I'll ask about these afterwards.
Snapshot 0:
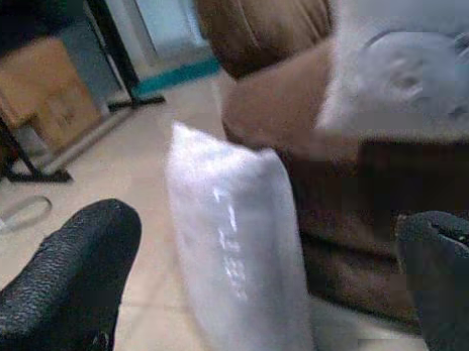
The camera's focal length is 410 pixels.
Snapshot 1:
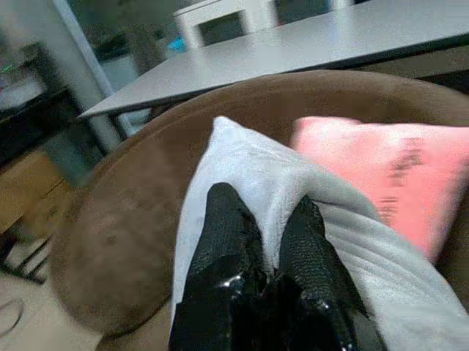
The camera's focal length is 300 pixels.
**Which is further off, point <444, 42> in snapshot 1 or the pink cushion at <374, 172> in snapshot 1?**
Point <444, 42> in snapshot 1

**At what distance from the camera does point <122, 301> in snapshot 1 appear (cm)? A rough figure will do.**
Approximately 56 centimetres

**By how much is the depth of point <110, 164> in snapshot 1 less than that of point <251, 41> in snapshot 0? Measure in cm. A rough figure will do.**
9 centimetres

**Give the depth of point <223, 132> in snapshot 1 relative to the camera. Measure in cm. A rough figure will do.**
Approximately 17 centimetres

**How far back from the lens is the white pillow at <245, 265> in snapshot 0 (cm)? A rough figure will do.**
Approximately 50 centimetres

